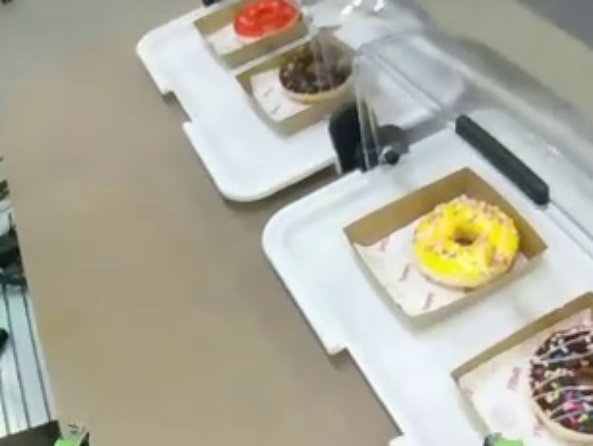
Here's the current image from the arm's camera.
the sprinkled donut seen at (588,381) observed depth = 48.3 cm.
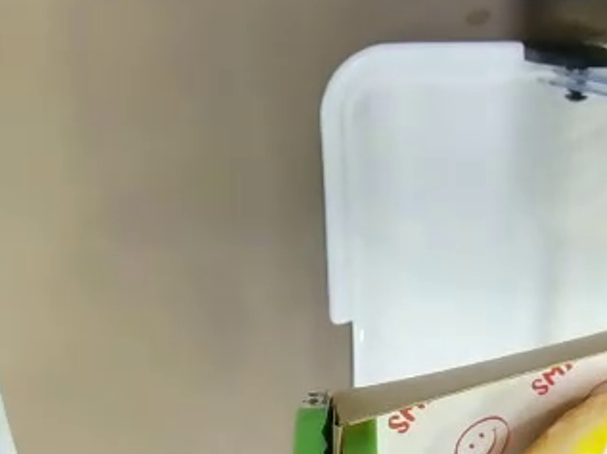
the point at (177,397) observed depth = 49.5 cm.
